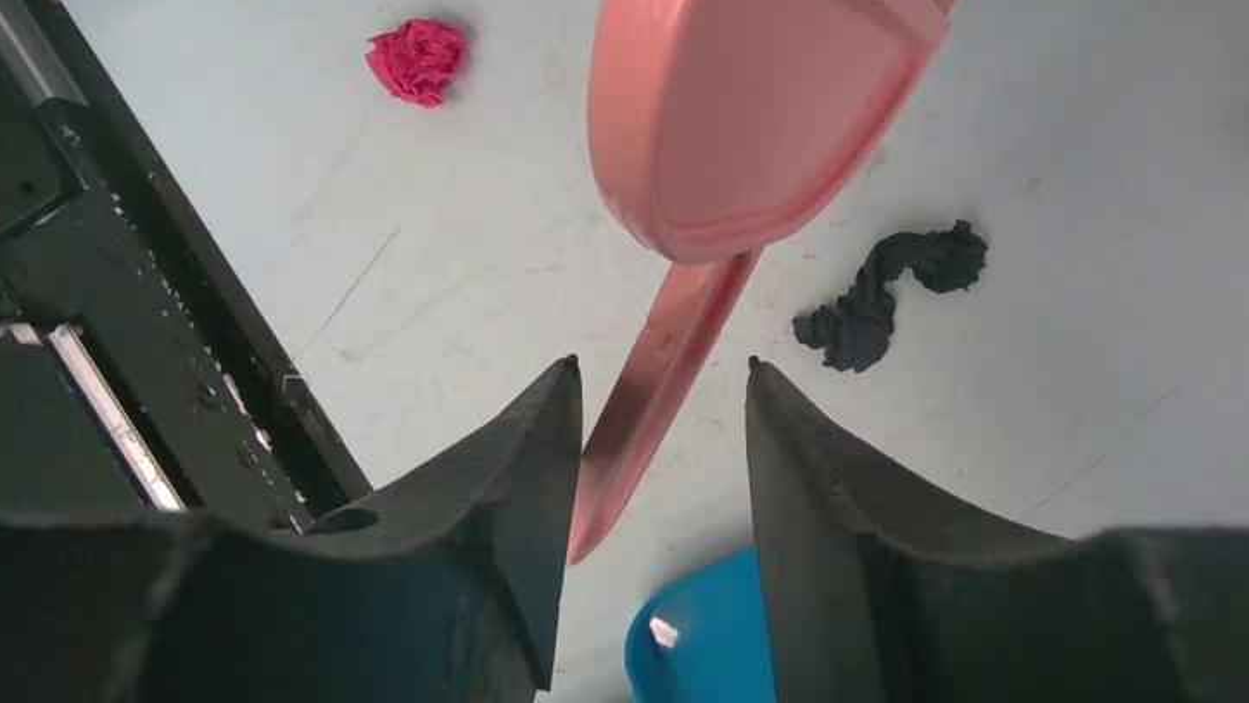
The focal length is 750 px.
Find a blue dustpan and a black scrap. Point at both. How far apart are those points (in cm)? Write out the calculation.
Blue dustpan: at (697, 652), depth ≈ 33.0 cm
Black scrap: at (849, 327), depth ≈ 31.3 cm
Gap across the image ≈ 15.9 cm
Depth gap = 33.0 − 31.3 = 1.7 cm
Distance = √(gap across the image² + depth gap²) = √(15.9² + 1.7²) = 16.0 cm
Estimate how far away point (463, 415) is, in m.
0.329
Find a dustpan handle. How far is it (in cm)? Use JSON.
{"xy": [640, 401], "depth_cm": 13.7}
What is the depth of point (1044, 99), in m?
0.325
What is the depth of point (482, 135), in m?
0.326
